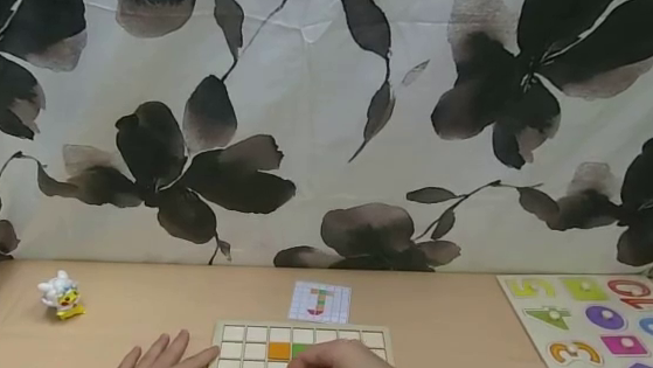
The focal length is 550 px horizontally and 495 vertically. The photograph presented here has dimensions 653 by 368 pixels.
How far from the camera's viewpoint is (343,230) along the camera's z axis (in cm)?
74.2

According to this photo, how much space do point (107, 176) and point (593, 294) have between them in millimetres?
685

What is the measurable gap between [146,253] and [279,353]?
261mm

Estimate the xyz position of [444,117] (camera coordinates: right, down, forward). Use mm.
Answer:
(128, -80, 629)

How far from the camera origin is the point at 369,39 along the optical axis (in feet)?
1.858

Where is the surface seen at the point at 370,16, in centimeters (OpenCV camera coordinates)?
(4.1, -17.9, 55.3)

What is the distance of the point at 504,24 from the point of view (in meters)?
0.566

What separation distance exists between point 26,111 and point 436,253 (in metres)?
0.575

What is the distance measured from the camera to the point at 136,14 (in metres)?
0.525

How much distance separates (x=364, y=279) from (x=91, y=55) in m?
0.488

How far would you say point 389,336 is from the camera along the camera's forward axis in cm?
69.0

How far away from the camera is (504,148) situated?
0.669m

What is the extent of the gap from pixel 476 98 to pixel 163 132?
1.157ft

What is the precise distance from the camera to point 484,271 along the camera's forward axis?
820mm

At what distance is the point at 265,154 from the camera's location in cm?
64.2

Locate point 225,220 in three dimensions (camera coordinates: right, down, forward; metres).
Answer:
(-0.135, 0.055, 0.718)

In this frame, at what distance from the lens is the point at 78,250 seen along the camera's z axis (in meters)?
0.751

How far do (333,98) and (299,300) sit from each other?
31.1 centimetres
